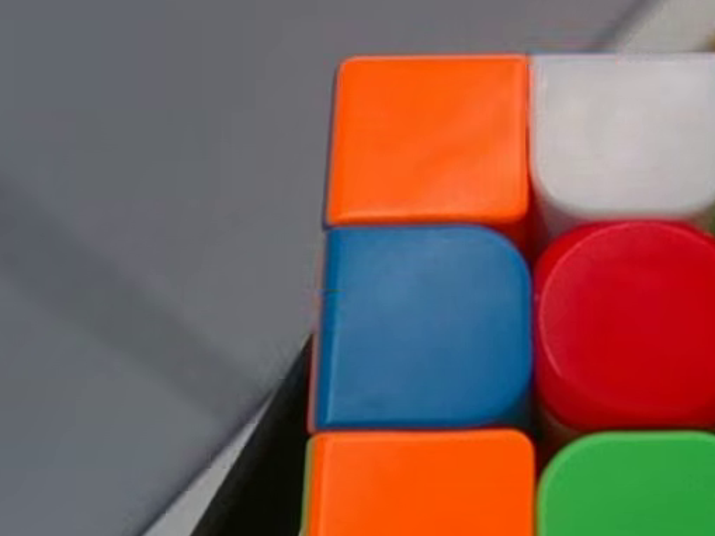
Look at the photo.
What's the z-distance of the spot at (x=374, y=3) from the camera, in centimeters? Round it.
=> 31
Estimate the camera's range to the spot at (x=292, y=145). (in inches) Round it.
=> 13
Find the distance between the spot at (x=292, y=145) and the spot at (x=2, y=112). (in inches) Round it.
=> 4
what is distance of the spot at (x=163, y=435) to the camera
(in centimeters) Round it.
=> 35
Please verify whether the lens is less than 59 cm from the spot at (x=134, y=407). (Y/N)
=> Y.
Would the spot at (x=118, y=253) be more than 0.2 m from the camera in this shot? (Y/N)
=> Y.
